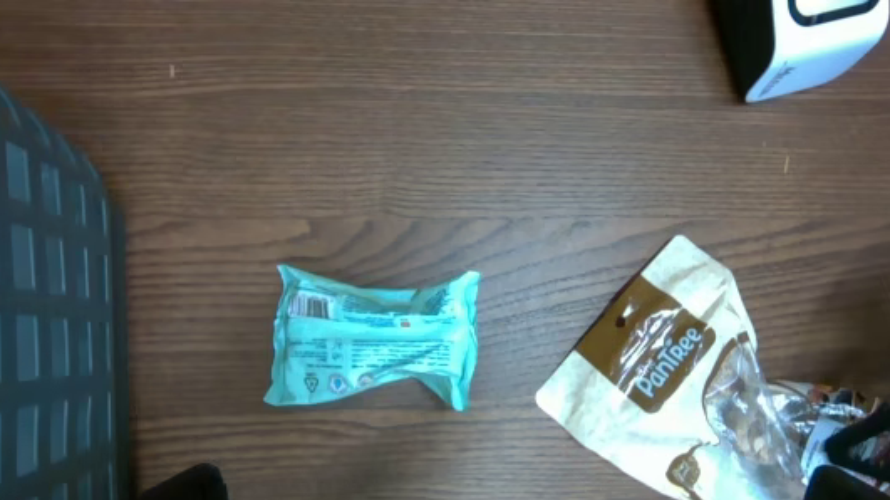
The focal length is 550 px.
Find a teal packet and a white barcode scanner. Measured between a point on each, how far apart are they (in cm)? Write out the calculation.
Teal packet: at (361, 338), depth: about 32.0 cm
White barcode scanner: at (796, 41), depth: about 34.7 cm
Difference in the image plane: about 33.2 cm
Depth difference = 34.7 - 32.0 = 2.7 cm
Total distance = sqrt(difference in the image plane^2 + depth difference^2) = sqrt(33.2^2 + 2.7^2) = 33.3 cm
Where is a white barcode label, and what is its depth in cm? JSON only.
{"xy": [309, 304], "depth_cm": 32.2}
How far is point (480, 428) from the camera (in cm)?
35.7
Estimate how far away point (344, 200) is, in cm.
35.5
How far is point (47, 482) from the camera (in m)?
0.224
